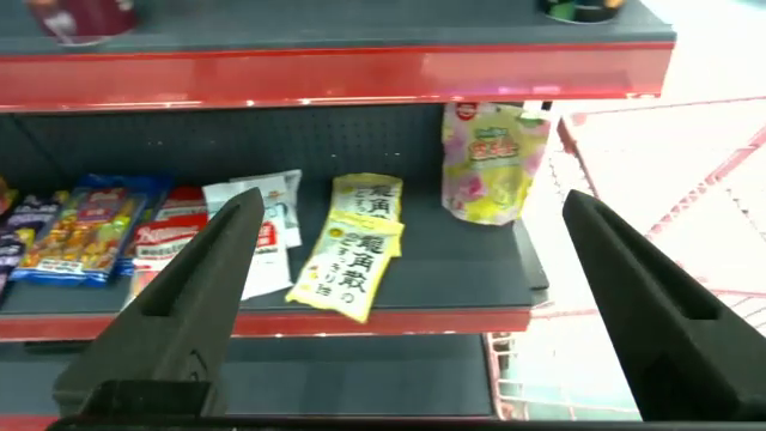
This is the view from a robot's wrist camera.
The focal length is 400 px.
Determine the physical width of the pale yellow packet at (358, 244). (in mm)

The breadth of the pale yellow packet at (358, 244) is about 122 mm.

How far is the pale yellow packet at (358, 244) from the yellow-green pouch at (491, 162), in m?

The yellow-green pouch at (491, 162) lies at a distance from the pale yellow packet at (358, 244) of about 0.256 m.

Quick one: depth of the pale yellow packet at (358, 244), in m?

In this image, the depth of the pale yellow packet at (358, 244) is roughly 0.653 m.

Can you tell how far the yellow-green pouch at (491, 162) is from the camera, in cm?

The distance between the lens and the yellow-green pouch at (491, 162) is 64.5 cm.

